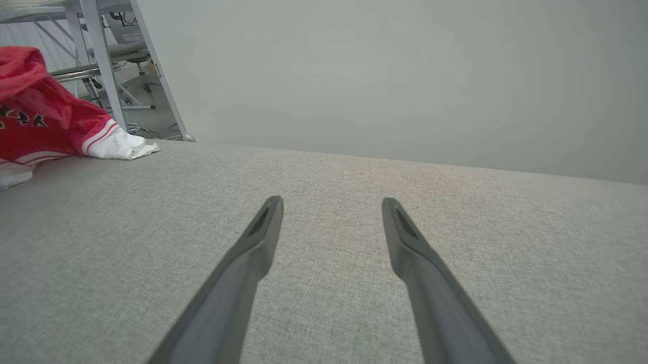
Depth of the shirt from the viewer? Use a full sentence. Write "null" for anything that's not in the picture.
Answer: The estimated depth of the shirt from the camera is 36.4 centimetres.
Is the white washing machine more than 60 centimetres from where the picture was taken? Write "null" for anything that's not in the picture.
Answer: null
